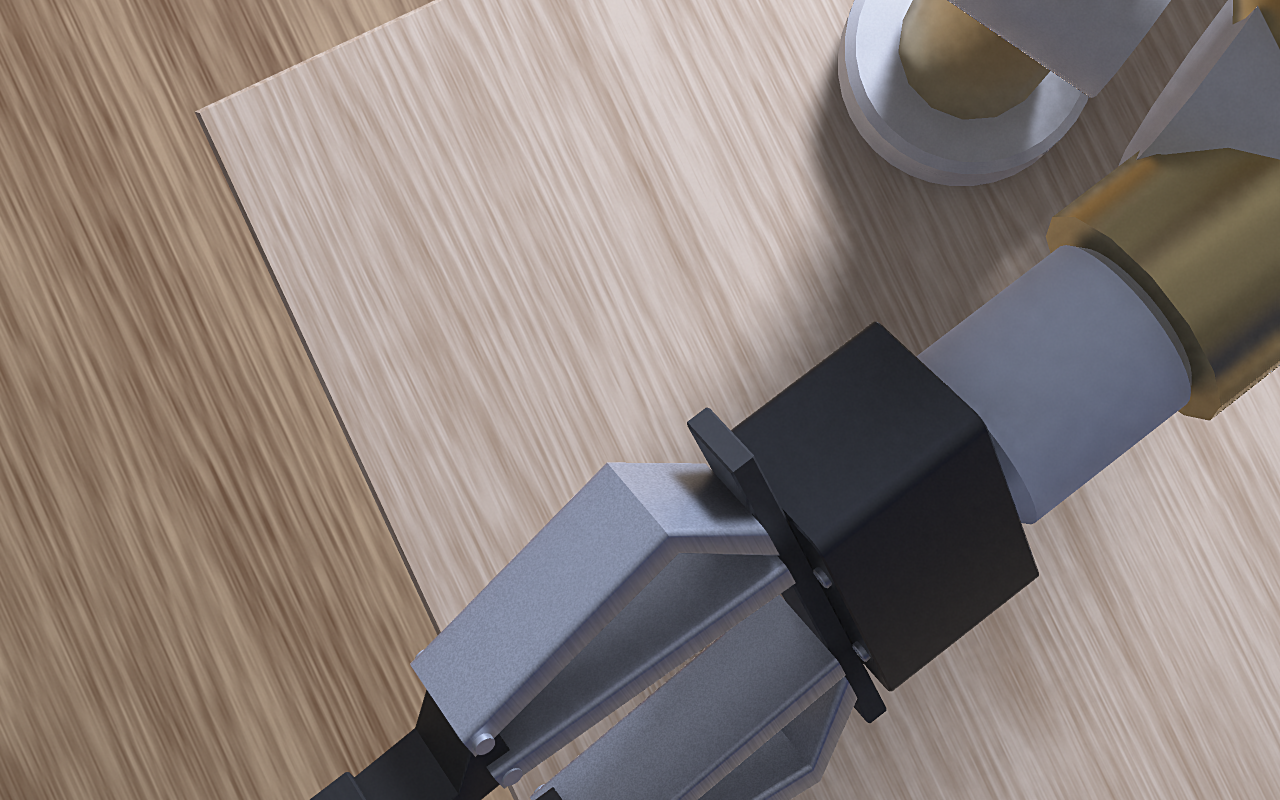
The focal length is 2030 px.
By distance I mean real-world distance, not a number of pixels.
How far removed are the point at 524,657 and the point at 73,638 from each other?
143.3 cm

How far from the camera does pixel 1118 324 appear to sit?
1.455 ft

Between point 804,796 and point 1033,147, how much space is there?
274mm

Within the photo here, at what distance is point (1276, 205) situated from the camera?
17.40 inches

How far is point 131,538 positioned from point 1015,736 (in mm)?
1116

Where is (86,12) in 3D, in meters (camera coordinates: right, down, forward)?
(-0.490, -0.343, 1.793)

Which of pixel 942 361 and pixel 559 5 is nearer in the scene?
pixel 942 361

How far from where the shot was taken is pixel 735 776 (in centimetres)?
48.7

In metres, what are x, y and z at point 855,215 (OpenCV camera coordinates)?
(0.088, -0.076, 0.830)

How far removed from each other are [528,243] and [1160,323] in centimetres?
41.9

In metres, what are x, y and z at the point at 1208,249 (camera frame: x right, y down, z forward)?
(0.123, -0.033, 0.440)

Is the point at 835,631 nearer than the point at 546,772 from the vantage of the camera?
Yes

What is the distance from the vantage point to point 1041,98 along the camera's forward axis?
0.798 metres

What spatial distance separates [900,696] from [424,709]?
0.419 metres

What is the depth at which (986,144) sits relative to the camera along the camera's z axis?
0.797 metres

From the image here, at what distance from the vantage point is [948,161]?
0.797 meters

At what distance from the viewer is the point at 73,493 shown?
1763 mm

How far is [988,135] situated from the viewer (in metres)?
0.797

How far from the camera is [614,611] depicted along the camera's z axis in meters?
0.408

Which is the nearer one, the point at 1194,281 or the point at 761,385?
the point at 1194,281

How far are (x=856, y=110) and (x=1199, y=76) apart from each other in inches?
14.19
